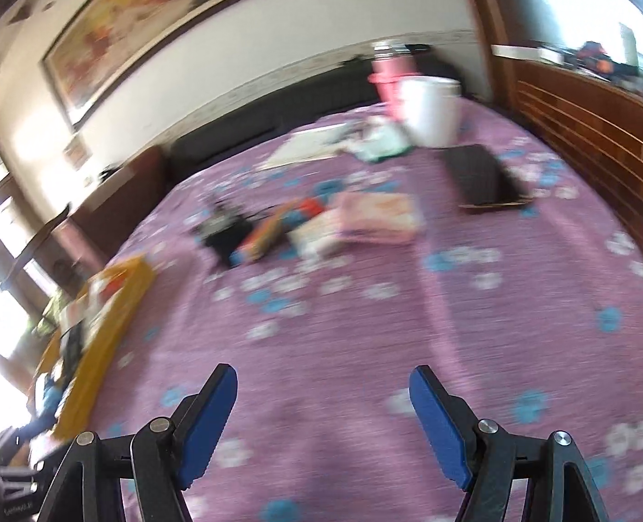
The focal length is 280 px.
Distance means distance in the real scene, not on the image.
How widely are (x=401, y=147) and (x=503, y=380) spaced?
34.0 centimetres

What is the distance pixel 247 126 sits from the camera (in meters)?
1.506

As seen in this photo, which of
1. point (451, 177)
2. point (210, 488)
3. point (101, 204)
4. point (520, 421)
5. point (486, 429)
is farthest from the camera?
point (101, 204)

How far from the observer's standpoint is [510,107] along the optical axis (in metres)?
1.057

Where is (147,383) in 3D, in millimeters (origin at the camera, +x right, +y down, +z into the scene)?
(-184, 123, 235)

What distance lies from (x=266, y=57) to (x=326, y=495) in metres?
1.943

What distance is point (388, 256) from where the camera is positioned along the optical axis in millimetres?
252

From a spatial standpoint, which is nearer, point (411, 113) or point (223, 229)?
point (223, 229)

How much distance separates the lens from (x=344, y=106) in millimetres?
1375

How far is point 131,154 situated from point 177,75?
2.550 ft

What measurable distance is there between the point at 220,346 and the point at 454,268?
217 mm

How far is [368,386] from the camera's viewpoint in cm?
16.8

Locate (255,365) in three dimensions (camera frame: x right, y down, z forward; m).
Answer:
(-0.054, 0.083, 0.212)

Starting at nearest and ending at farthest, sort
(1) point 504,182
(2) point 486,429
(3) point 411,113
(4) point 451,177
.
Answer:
1. (2) point 486,429
2. (1) point 504,182
3. (4) point 451,177
4. (3) point 411,113

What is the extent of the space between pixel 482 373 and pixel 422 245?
0.131 meters

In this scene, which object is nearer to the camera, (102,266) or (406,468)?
(406,468)

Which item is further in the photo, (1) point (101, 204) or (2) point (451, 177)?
(1) point (101, 204)

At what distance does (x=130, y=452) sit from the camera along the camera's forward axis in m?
0.053

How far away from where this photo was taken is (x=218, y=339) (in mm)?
249

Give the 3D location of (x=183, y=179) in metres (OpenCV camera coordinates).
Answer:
(-0.917, -0.568, 1.679)

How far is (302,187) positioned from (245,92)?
5.155ft

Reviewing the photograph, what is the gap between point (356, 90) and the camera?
52.42 inches

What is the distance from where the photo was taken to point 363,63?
4.258 ft
